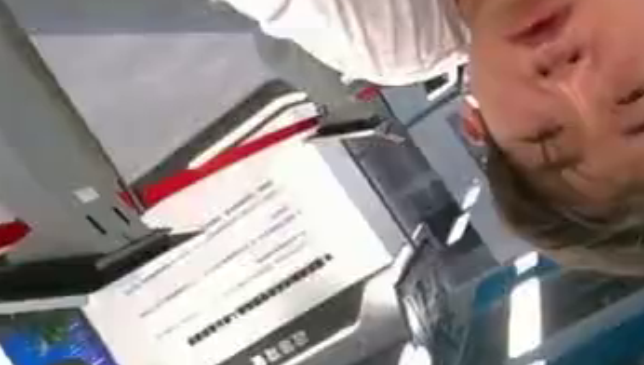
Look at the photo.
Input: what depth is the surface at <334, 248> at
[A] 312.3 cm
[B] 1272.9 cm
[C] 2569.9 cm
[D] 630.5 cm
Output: [D]
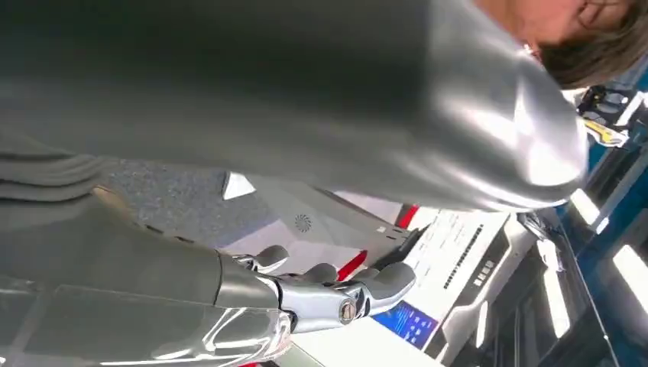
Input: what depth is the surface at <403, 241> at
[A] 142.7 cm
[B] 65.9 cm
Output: [A]
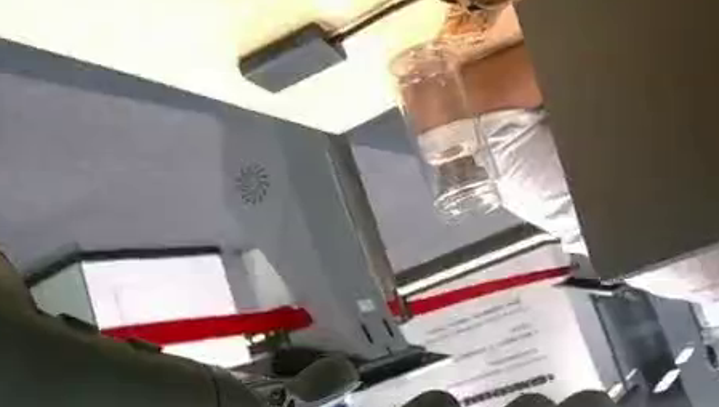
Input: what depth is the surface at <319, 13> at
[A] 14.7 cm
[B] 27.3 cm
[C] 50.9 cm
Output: [C]
